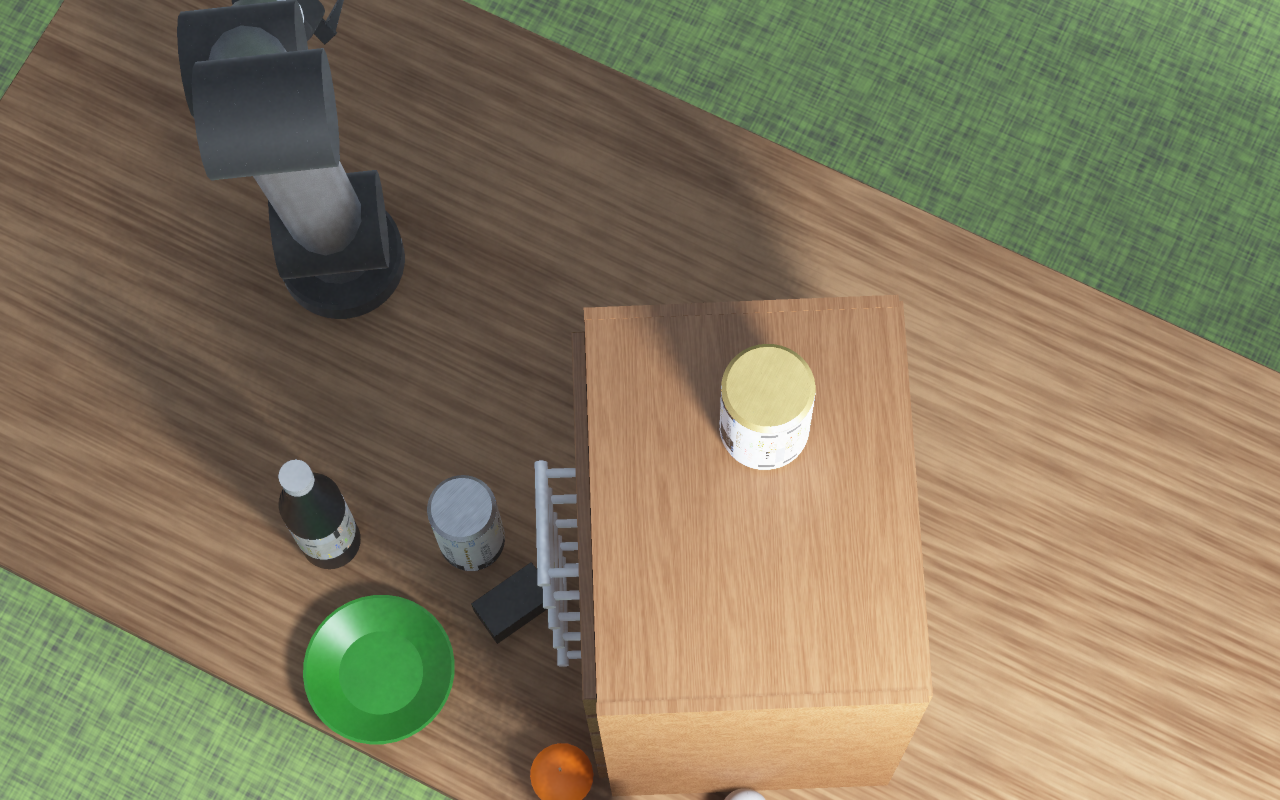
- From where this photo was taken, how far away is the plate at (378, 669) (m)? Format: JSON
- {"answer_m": 2.37}
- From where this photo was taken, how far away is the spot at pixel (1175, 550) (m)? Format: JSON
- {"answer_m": 2.40}
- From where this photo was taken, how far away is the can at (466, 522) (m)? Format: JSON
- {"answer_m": 2.29}
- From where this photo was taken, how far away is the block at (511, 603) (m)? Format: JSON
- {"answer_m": 2.36}
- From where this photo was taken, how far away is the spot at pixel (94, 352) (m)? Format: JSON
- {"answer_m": 2.48}
